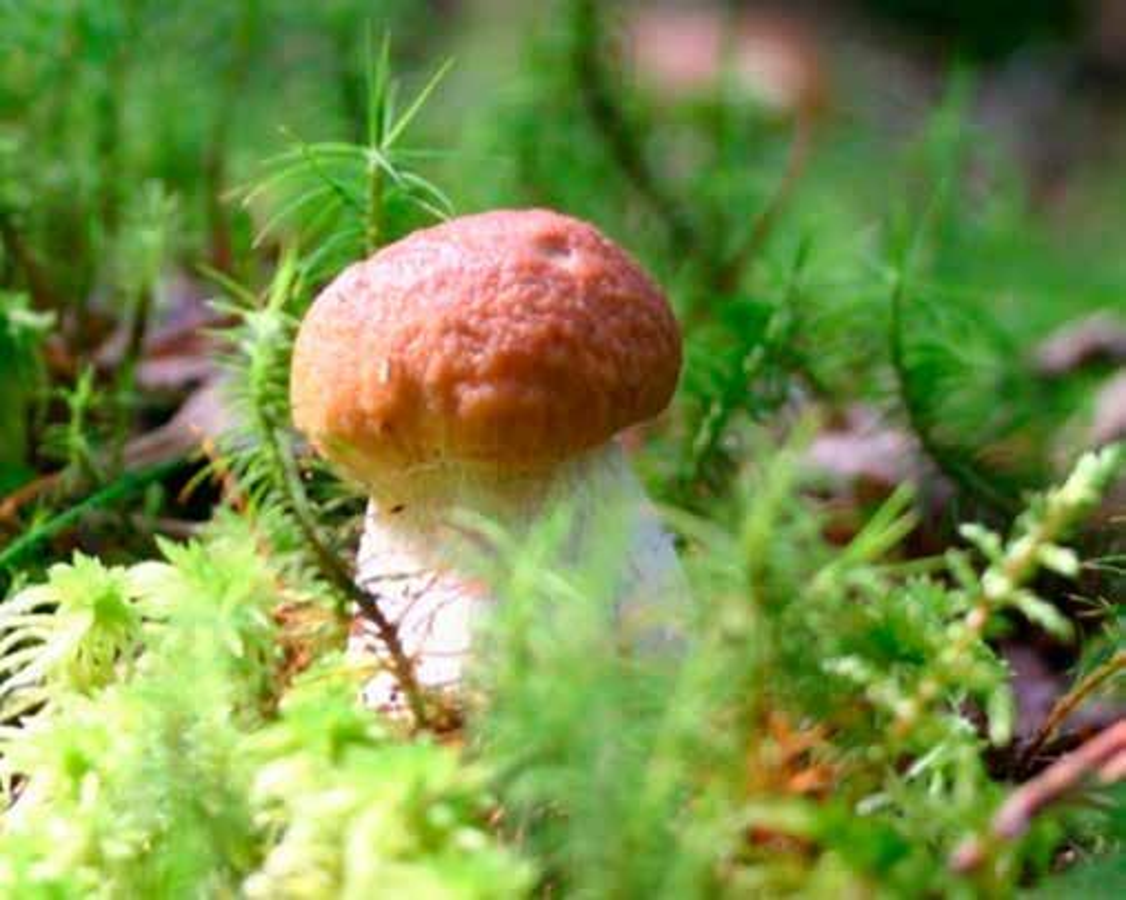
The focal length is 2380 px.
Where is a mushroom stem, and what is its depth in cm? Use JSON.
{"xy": [456, 596], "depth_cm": 32.7}
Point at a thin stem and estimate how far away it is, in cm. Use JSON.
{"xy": [343, 572], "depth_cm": 31.7}
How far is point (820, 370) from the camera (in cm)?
43.8
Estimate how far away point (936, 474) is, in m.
0.432
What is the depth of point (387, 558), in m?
0.344
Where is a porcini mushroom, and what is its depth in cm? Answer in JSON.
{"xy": [483, 410], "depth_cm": 32.3}
